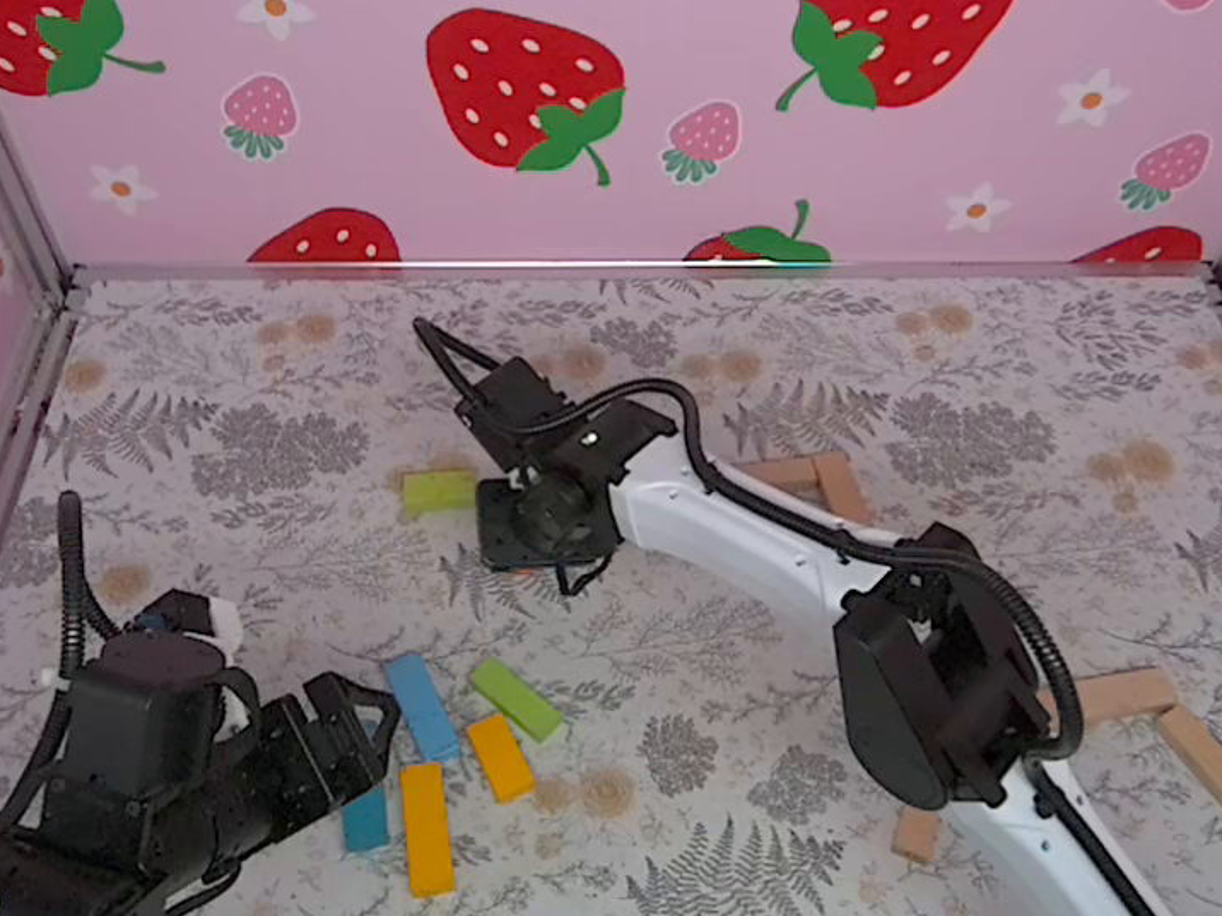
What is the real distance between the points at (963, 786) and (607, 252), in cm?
72.3
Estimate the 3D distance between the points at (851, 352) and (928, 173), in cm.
18.7
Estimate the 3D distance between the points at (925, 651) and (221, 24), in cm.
77.3
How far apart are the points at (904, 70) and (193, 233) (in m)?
0.698
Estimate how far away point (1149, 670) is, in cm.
96.3
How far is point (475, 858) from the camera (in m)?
0.871
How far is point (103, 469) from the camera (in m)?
1.084
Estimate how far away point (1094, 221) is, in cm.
124.0
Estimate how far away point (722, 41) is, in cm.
108.4
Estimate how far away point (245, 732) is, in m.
0.668
